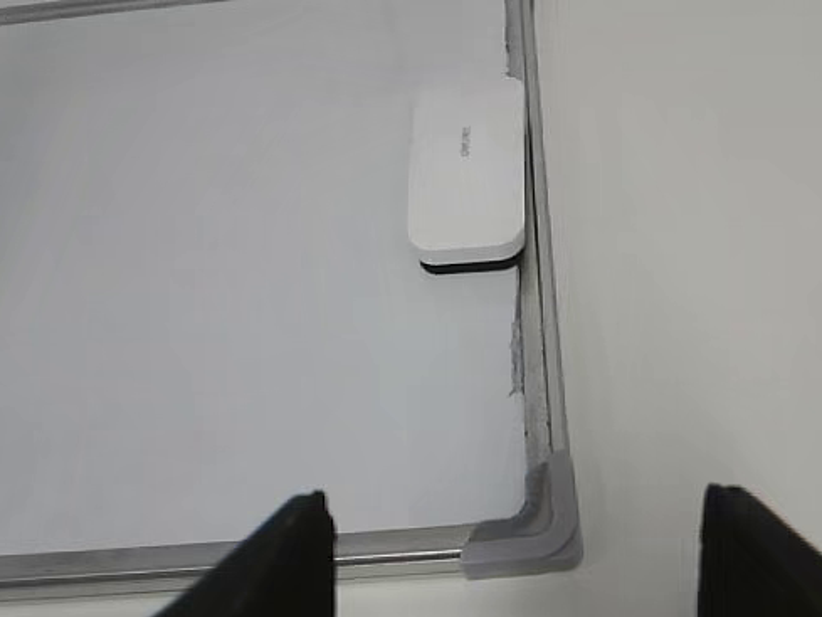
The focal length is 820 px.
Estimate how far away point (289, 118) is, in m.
0.49
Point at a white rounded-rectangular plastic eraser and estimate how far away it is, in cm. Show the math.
Position in the image: (466, 180)
Opposite edges: (411, 173), (523, 173)
Size in pixels = 523 − 411 = 112 px
Real size ≈ 6.1 cm
Distance from the camera = focal length × real size ÷ size in pixels = 820 × 6.1 ÷ 112 = 44.7 cm
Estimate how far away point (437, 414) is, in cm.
35.7
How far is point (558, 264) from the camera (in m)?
0.41
